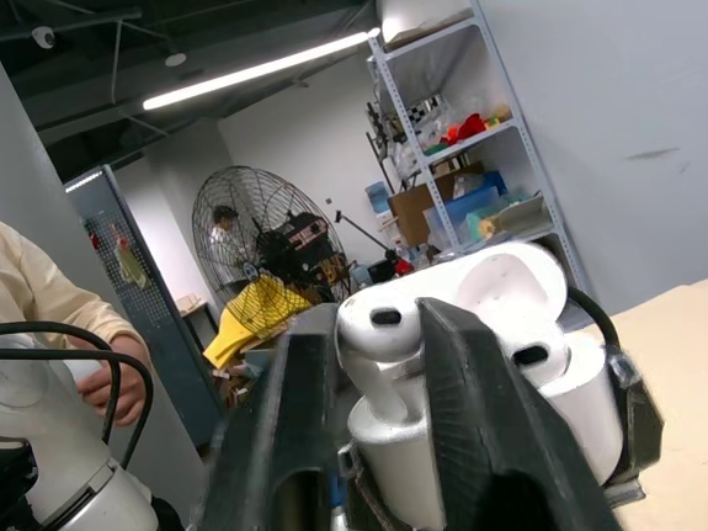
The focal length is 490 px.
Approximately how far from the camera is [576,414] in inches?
3.97

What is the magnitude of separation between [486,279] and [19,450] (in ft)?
0.80

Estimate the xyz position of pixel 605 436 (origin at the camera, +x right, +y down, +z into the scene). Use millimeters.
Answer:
(54, 37, 105)

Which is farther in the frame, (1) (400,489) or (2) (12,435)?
(2) (12,435)

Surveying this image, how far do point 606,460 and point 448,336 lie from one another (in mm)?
56

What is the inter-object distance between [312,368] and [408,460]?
0.04m

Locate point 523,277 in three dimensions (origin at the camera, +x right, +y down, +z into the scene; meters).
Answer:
(0.041, 0.003, 0.117)

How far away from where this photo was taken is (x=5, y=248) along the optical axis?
2.609 feet

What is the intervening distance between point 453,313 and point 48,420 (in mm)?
246

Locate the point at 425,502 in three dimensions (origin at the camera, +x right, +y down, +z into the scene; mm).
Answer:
(15, 50, 101)

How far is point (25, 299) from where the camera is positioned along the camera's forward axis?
776 mm

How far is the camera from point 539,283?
11.6 cm

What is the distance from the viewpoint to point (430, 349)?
0.09m

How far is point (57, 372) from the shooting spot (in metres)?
0.27

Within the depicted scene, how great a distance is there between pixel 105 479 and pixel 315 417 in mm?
262

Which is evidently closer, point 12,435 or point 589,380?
point 589,380

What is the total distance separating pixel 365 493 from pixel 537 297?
0.06 meters

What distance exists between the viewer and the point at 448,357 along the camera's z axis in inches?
3.08

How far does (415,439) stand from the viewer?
0.326ft

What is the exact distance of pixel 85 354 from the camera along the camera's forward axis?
0.28 meters
